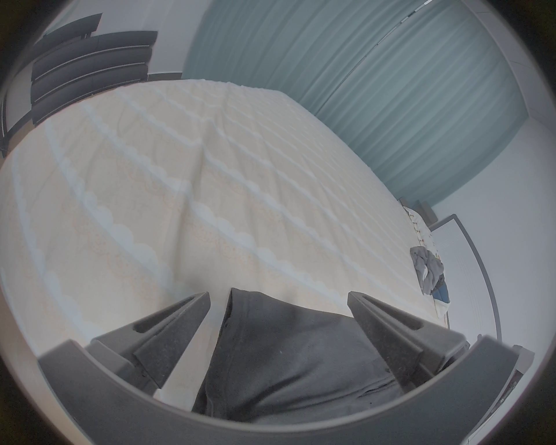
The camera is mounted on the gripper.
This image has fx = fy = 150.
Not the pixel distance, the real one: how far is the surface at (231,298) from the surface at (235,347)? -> about 43mm
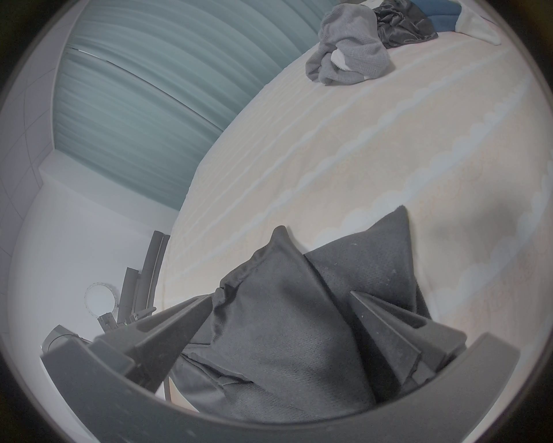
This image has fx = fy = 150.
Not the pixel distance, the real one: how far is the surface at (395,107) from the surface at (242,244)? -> about 260mm
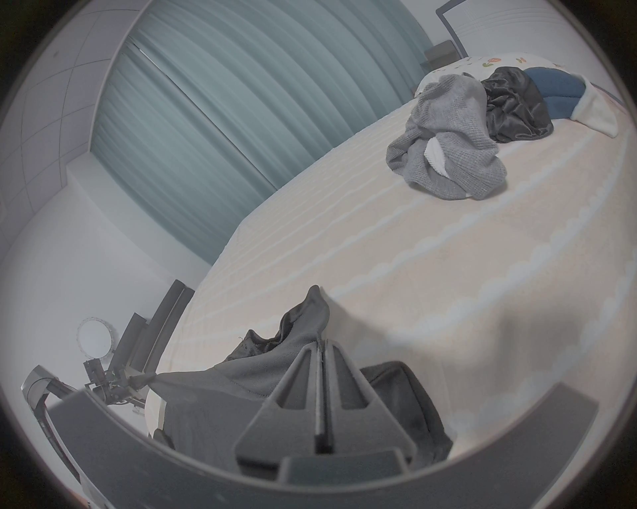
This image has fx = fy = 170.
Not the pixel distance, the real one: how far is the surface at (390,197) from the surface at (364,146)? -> about 436mm
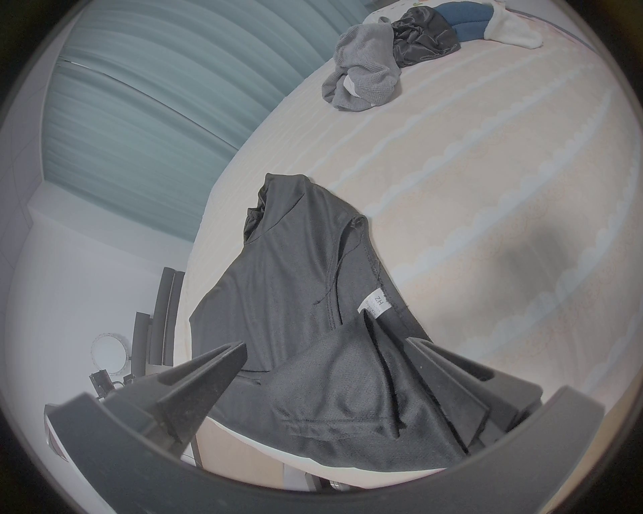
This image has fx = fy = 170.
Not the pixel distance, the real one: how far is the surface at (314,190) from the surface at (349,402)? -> about 250mm
